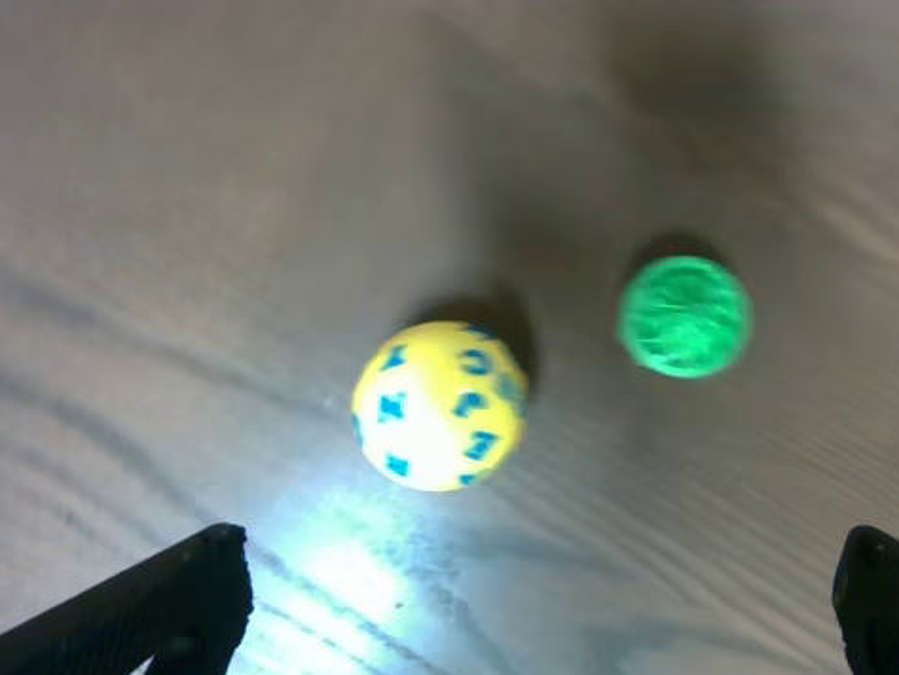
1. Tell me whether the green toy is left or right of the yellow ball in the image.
Right
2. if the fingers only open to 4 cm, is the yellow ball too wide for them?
Yes
